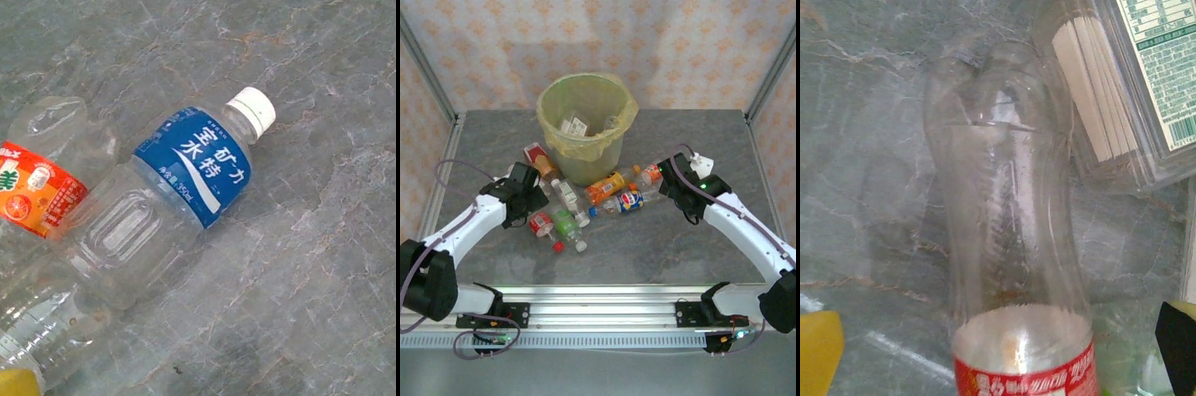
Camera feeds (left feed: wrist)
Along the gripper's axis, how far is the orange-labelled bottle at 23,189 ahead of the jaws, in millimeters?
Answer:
152 mm.
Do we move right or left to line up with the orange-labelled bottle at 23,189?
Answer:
Left.
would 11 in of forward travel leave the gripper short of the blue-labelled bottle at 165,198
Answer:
No.
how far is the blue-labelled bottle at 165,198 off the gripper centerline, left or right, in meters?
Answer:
Left by 0.043 m.
